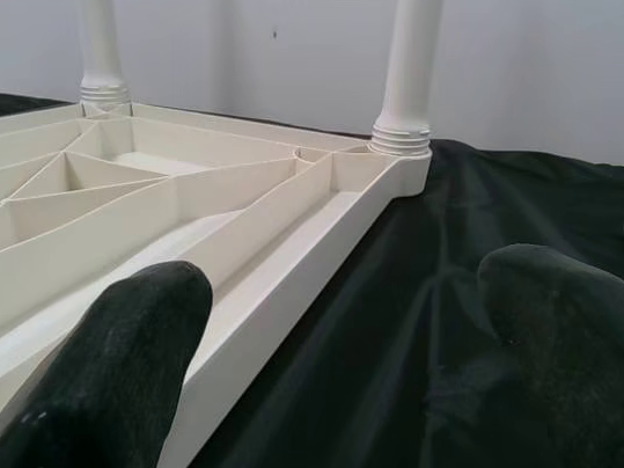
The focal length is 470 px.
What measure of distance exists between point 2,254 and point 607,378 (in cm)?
23.5

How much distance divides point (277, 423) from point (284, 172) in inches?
8.94

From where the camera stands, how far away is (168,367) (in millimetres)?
79

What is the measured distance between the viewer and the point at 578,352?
0.069 metres

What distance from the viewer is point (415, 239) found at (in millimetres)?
318

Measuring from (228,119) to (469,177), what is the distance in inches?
9.39

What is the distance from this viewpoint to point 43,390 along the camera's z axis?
5.6 centimetres

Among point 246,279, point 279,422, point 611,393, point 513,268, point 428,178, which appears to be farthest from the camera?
point 428,178

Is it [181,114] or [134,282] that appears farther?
[181,114]

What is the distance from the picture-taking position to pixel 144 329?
6.9 cm

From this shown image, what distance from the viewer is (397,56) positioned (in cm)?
36.6

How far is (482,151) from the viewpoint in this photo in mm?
522

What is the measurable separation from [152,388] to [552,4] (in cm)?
58.1

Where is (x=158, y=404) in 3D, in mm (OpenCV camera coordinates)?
(-25, 27, 75)

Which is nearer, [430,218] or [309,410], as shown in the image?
[309,410]

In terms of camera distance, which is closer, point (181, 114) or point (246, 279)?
point (246, 279)

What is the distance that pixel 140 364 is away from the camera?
0.067m

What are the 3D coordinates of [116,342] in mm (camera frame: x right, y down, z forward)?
(-27, 15, 64)

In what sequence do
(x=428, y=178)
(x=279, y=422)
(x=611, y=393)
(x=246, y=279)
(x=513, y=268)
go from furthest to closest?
(x=428, y=178) → (x=246, y=279) → (x=279, y=422) → (x=513, y=268) → (x=611, y=393)

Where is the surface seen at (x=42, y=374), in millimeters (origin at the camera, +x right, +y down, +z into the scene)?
(-34, 18, 58)

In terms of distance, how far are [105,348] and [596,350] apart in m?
0.067

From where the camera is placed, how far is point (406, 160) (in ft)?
1.260

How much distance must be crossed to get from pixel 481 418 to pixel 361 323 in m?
0.072
